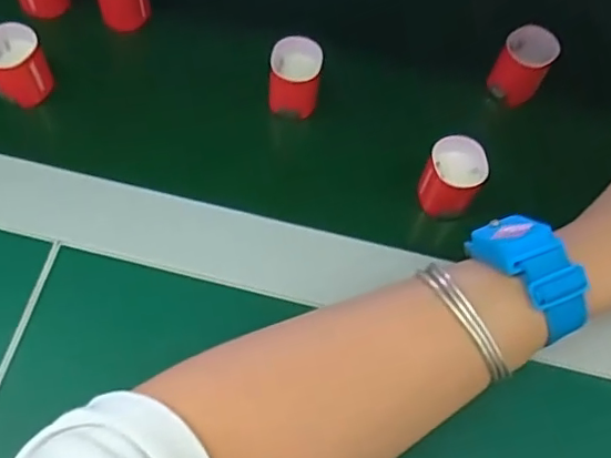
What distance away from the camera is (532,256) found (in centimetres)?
26.8

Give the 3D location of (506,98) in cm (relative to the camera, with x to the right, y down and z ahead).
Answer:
(11.9, -7.8, 38.9)

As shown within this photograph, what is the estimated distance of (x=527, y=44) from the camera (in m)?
0.381

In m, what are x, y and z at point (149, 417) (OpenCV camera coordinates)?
(-0.053, 0.064, 0.218)

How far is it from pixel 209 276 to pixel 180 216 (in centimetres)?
3.7

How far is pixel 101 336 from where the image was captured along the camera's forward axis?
31.1cm

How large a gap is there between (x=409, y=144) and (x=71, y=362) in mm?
233

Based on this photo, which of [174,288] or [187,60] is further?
[187,60]

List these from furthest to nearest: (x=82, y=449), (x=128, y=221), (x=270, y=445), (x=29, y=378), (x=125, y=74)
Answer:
(x=125, y=74) > (x=128, y=221) > (x=29, y=378) > (x=270, y=445) > (x=82, y=449)

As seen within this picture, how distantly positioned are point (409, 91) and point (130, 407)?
0.282m

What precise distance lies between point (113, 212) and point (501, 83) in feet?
0.765

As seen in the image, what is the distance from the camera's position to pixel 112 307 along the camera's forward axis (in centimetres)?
31.5

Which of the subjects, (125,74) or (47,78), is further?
(125,74)

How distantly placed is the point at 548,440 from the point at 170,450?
7.29 inches

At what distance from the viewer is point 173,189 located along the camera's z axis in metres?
0.509

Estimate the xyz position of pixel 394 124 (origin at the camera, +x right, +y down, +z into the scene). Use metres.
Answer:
(0.055, -0.065, 0.408)

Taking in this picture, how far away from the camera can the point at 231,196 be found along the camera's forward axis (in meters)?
0.525

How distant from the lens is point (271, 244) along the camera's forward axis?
33.2 cm

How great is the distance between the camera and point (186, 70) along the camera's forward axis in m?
0.494

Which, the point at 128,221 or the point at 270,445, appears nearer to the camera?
the point at 270,445

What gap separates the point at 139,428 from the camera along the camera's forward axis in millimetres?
213

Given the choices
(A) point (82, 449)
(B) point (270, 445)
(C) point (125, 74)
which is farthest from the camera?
(C) point (125, 74)
